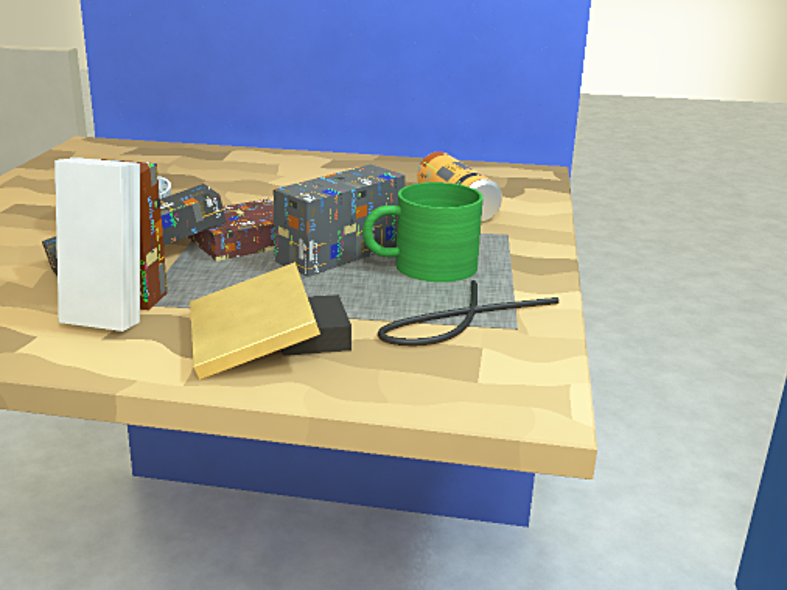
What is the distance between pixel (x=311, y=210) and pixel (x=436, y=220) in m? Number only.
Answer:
0.120
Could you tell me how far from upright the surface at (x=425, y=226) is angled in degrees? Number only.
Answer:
0
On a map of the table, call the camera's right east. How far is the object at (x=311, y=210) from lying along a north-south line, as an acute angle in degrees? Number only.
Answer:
44
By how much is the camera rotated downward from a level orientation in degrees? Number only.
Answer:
24
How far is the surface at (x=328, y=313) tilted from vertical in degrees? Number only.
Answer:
90
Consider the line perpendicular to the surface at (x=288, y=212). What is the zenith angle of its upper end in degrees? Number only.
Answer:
90
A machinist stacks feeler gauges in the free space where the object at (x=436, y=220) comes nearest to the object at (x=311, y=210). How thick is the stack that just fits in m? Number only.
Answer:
0.022
